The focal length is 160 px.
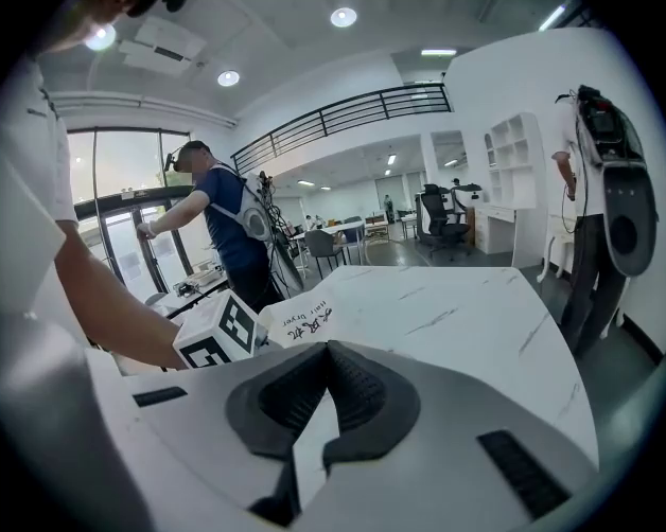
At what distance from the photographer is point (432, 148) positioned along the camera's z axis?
2748mm

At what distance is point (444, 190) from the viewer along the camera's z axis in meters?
2.45

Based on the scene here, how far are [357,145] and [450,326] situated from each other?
4.14 meters

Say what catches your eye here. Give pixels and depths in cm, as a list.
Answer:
- bag (300, 324): 33.6 cm

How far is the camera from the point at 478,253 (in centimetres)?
201.3

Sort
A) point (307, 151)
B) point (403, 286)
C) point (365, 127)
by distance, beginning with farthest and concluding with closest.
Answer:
point (307, 151)
point (365, 127)
point (403, 286)

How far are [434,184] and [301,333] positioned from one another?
9.901 feet

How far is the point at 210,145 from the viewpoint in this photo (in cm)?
327.3

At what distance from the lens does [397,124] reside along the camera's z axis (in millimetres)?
2740

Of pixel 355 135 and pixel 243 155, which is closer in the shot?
pixel 355 135

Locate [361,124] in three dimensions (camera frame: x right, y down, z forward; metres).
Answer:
(0.671, -3.295, 2.963)

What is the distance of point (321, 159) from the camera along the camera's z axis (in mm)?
3616

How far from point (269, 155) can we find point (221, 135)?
195.4 centimetres

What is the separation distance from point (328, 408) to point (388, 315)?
24.8 centimetres

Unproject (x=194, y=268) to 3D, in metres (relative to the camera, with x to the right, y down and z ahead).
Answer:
(-3.482, 0.088, 3.285)

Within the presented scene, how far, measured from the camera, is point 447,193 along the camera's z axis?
2473 millimetres

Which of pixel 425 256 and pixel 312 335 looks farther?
pixel 425 256

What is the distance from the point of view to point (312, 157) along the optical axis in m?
3.56
